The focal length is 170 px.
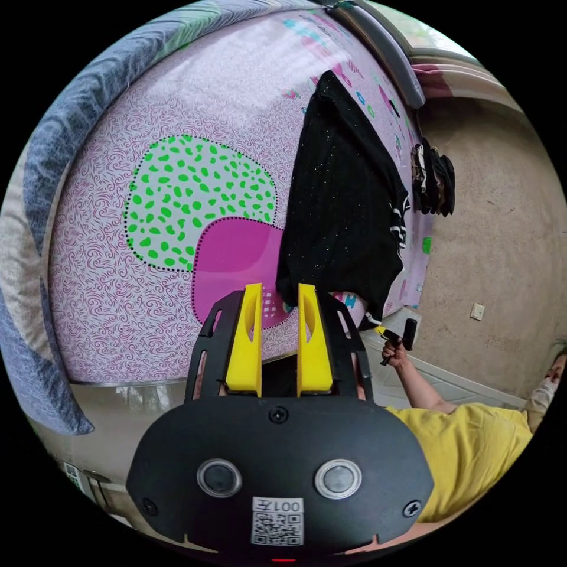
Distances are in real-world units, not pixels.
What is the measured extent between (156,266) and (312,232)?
0.19 metres

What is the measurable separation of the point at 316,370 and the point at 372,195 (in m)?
0.40

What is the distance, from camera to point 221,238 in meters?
0.15

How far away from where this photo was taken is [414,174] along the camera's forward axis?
23.11 inches

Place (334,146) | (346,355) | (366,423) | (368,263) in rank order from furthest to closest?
(368,263) > (334,146) > (346,355) > (366,423)

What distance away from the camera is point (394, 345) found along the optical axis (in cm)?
46.5

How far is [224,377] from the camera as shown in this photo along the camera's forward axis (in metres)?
0.06

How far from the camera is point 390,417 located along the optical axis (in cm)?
4.2

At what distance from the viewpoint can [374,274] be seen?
393mm

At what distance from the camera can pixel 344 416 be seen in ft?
0.15

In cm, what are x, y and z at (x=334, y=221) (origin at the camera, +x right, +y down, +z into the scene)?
(7.7, -10.6, 24.4)

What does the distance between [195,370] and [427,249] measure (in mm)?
1365

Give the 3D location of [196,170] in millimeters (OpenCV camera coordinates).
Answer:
(-79, -104, 112)

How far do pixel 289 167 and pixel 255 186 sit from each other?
0.06 meters

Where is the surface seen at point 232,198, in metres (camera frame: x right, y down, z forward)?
(-0.052, -0.086, 0.142)

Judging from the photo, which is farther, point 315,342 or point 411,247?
point 411,247

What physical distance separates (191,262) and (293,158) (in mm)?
174

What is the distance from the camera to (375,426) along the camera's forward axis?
0.04 meters

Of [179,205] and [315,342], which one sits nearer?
[315,342]

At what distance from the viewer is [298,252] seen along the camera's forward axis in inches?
8.13

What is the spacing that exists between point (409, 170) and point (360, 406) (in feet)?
3.33

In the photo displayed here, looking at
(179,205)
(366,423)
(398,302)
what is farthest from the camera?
(398,302)
